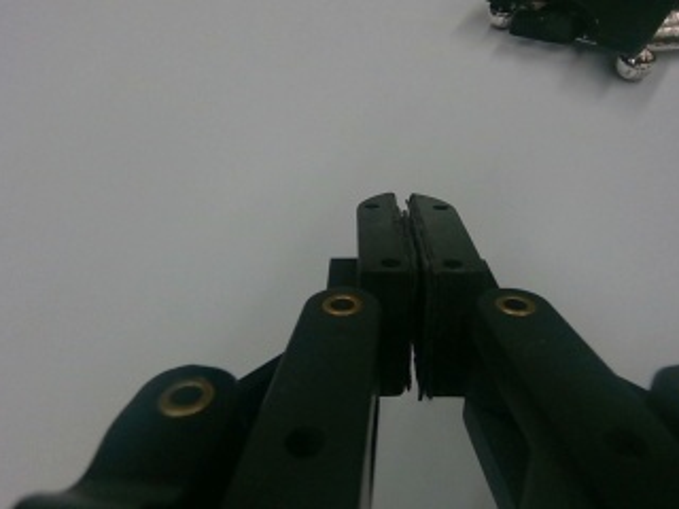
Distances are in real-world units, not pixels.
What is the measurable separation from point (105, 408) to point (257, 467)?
10.5cm

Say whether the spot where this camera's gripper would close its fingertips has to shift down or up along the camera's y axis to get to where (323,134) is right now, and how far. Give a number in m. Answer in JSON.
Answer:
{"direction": "up", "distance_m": 0.041}

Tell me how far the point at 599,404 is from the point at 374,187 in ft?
0.374

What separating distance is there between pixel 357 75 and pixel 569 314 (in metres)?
0.125

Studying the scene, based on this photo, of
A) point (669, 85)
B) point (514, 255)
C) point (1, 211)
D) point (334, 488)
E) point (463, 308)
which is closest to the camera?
point (334, 488)

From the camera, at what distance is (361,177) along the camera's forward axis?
6.35 inches

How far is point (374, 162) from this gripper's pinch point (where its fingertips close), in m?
0.063

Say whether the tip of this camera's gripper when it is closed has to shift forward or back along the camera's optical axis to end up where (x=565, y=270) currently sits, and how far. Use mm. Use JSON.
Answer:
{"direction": "forward", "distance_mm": 24}

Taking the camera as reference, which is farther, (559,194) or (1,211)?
(1,211)

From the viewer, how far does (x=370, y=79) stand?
0.186m

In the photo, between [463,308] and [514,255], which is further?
[514,255]

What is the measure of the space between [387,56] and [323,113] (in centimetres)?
4.1

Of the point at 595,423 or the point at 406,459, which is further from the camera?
the point at 406,459

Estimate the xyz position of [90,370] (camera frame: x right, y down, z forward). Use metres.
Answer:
(-0.074, 0.034, 0.142)

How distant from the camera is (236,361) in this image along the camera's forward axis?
134 millimetres

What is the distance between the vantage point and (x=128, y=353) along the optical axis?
14.2 cm

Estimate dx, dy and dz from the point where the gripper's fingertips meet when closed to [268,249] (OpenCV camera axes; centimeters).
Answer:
(-3.6, 0.3, 4.5)

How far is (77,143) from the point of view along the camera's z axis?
0.193 m

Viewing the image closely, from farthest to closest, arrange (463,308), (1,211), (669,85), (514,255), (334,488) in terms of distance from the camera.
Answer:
(1,211), (669,85), (514,255), (463,308), (334,488)

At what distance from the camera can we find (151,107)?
7.81 inches

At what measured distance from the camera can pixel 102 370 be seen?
0.141 metres

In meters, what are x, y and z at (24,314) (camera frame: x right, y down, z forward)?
(-0.101, 0.020, 0.156)

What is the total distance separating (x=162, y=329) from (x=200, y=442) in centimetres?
9.7

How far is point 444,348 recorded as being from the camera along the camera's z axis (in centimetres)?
8.2

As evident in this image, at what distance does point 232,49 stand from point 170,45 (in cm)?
3.2

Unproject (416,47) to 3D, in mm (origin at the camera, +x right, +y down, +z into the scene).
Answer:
(33, -88, 192)

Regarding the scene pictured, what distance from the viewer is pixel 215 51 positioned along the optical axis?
0.695 ft
